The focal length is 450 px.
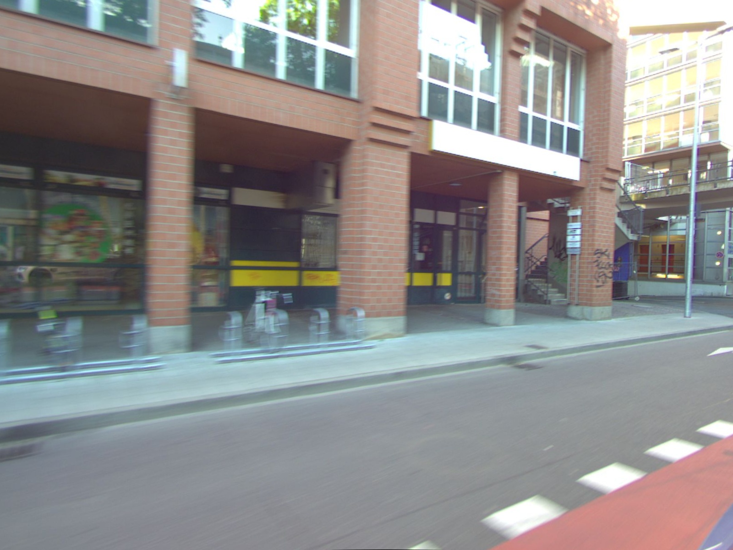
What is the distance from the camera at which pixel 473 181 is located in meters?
12.6

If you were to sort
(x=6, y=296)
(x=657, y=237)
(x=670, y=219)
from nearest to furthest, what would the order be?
(x=6, y=296) → (x=670, y=219) → (x=657, y=237)

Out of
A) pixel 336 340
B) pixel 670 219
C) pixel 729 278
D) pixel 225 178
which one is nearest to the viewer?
pixel 336 340

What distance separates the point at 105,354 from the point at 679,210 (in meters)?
28.4

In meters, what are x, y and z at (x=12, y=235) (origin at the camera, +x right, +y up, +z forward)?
(-8.59, 0.92, 11.47)

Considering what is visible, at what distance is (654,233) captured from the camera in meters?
30.6

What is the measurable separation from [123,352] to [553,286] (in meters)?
14.6

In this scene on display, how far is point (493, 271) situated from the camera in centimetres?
1106

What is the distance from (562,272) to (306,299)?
1024 cm

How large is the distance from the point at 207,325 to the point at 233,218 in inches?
123

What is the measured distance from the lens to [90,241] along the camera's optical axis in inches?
389

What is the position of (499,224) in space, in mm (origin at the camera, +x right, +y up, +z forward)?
(3236, 1179, 10885)

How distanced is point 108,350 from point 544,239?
754 inches

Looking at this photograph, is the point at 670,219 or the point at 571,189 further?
the point at 670,219

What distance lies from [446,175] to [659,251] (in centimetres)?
2582

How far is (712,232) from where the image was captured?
3033cm

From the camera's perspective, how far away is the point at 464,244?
18.6 metres

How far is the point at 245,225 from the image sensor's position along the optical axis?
11599 millimetres

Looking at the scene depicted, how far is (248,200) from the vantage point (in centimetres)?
1160

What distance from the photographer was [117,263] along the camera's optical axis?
33.3 feet

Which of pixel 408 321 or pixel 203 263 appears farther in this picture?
pixel 203 263

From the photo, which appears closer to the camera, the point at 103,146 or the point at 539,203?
the point at 103,146

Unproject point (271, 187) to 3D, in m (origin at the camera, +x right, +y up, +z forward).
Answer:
(-2.43, 2.19, 11.87)
